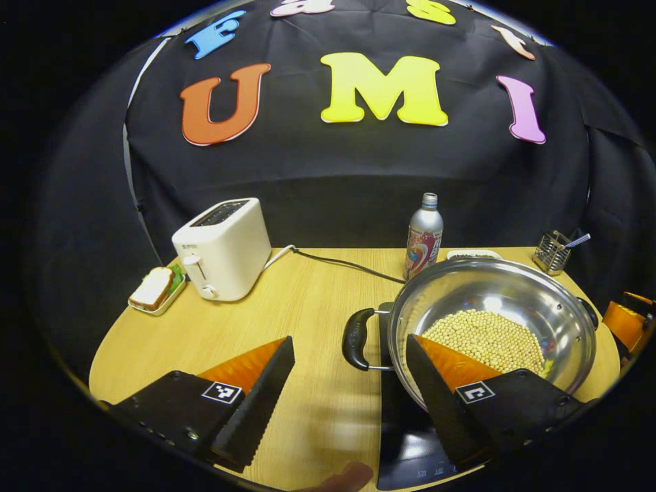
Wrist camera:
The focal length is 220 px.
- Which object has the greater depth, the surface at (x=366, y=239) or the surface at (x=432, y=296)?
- the surface at (x=366, y=239)
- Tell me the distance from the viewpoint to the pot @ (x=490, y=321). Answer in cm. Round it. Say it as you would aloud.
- twenty-three centimetres
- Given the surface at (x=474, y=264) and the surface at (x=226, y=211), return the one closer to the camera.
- the surface at (x=474, y=264)
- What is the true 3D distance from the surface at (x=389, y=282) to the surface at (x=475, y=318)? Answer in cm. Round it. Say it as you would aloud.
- nineteen centimetres
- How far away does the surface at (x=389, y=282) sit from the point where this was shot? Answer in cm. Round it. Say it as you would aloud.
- forty-one centimetres
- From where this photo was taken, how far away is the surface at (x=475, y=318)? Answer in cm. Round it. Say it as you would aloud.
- twenty-four centimetres
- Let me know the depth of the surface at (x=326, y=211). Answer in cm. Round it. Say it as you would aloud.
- sixty-one centimetres
